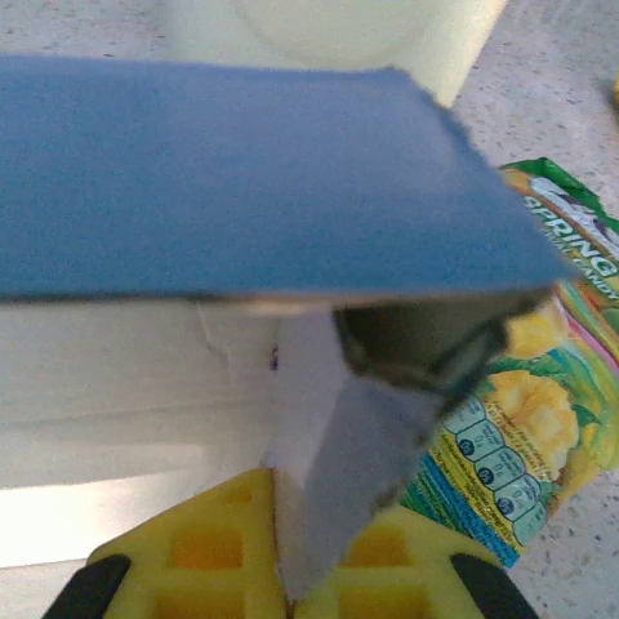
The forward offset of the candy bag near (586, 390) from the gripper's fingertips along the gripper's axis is 5 cm.
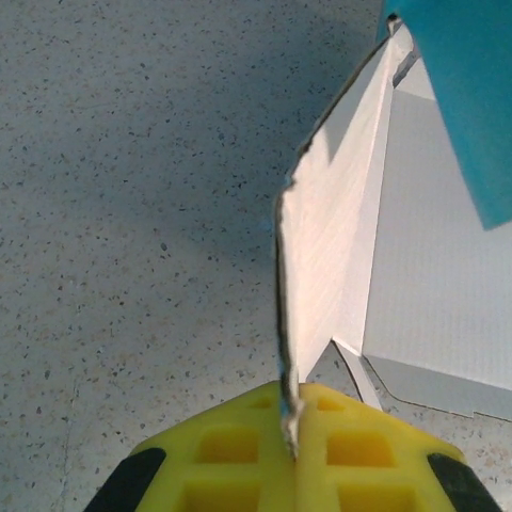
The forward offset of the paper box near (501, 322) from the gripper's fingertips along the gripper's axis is 13 cm.
